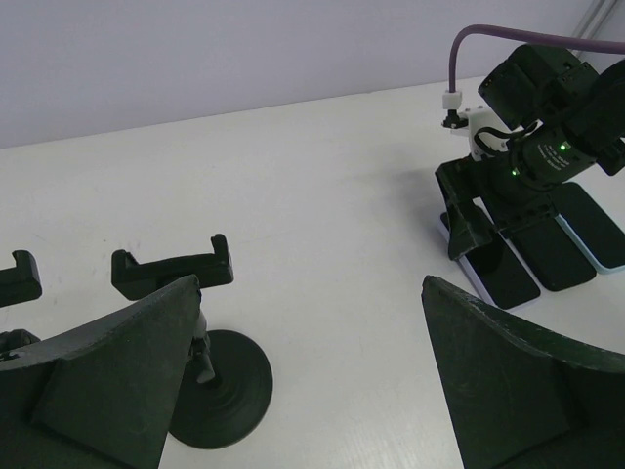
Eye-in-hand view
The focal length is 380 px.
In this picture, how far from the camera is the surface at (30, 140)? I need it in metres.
The depth is 0.554m.
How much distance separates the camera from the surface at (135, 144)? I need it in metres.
Approximately 0.569m.
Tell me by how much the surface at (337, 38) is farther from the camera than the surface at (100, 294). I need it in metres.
Depth difference is 0.161m.
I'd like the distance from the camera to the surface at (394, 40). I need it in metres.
0.627m from the camera.
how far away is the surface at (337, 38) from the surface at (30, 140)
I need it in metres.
I get 0.481m.
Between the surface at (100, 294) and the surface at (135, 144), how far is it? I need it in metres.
I get 0.250m.
